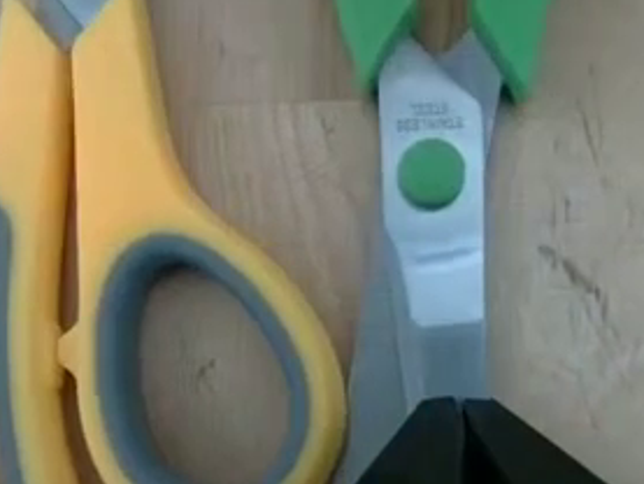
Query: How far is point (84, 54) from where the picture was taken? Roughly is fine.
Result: 12cm
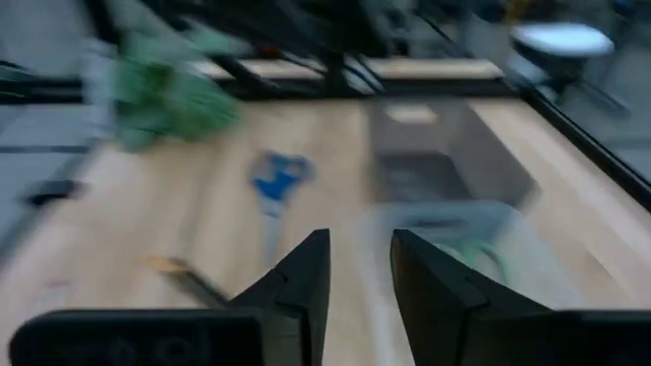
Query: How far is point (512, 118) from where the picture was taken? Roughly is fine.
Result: 57cm
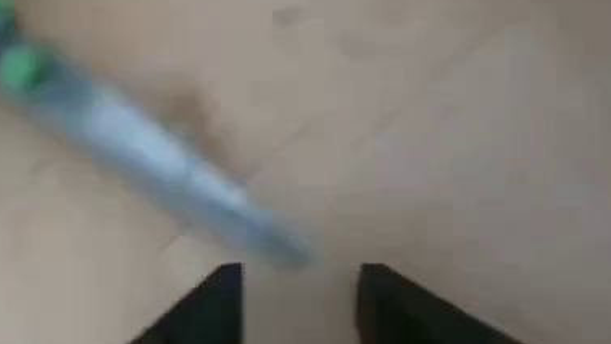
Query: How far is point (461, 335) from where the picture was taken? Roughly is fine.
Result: 7cm
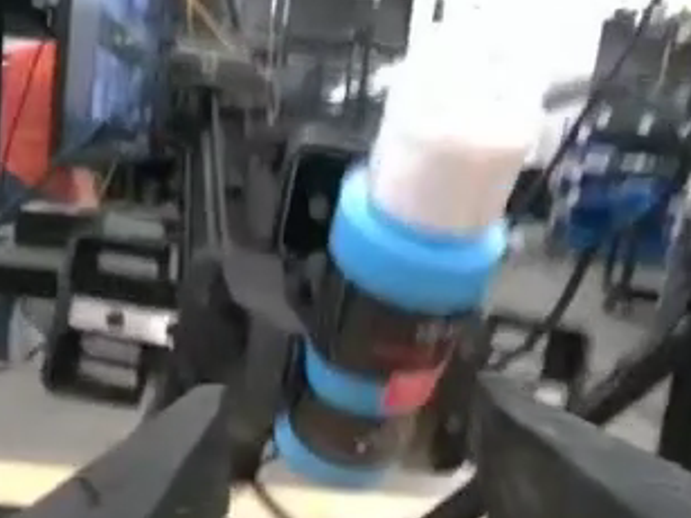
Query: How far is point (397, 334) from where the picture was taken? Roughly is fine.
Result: 19cm
